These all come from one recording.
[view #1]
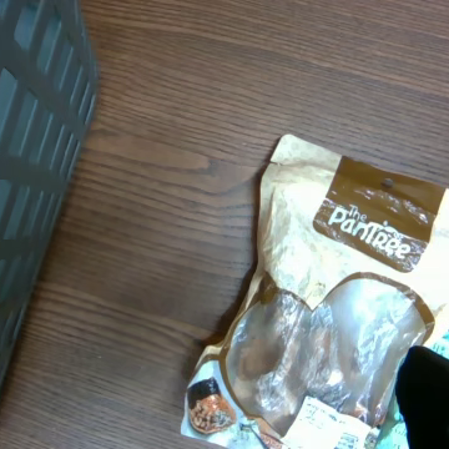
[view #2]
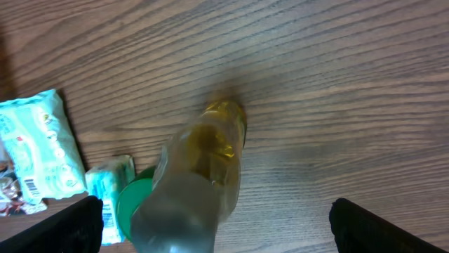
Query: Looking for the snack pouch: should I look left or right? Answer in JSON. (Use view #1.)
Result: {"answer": "right"}
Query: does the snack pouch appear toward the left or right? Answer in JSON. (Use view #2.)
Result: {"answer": "left"}
